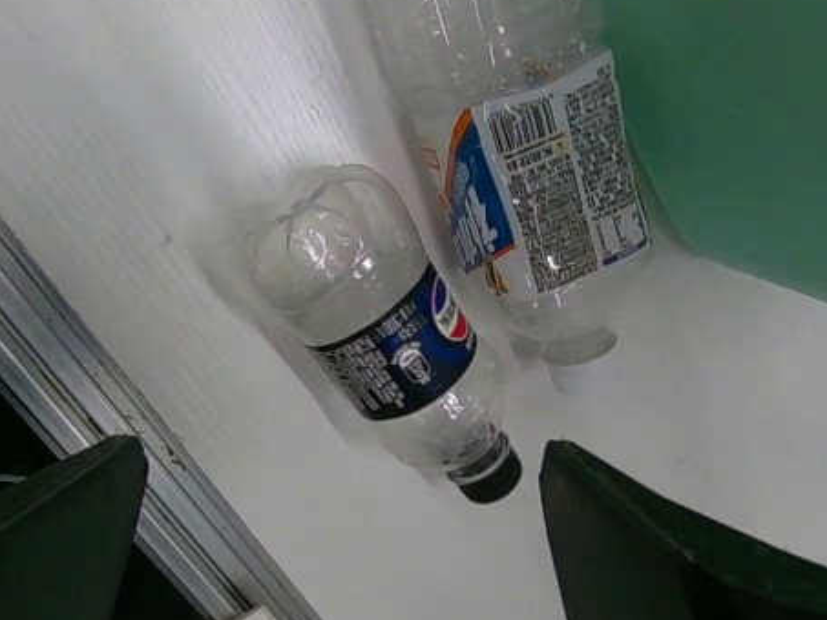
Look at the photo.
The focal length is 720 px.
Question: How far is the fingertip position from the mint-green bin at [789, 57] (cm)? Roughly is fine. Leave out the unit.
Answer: 17

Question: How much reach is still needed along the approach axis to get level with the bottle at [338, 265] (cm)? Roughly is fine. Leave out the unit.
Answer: 10

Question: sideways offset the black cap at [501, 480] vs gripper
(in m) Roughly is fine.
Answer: 0.06 right

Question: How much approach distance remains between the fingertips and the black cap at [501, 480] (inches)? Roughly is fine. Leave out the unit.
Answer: 3

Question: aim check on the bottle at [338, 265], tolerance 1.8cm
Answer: No.

